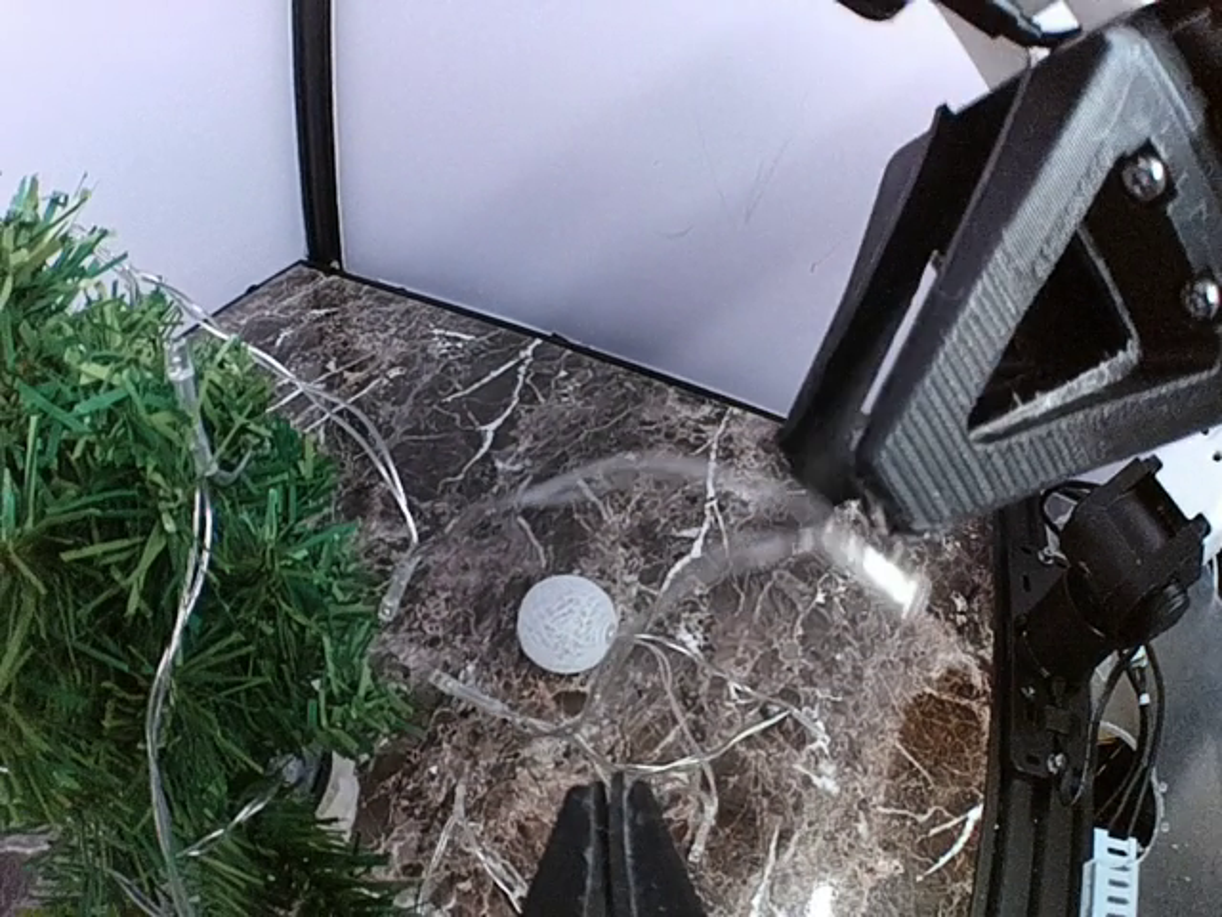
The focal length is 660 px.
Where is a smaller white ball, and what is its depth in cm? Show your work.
Pixel: (566, 616)
Opposite edges: (518, 624), (617, 624)
Size in pixels = 617 - 518 = 99 px
Physical size ≈ 5.4 cm
Depth = focal length × physical size / size in pixels = 660 × 5.4 / 99 = 36.0 cm
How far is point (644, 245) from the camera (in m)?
0.556
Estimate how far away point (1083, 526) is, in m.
0.290
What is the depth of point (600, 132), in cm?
50.4
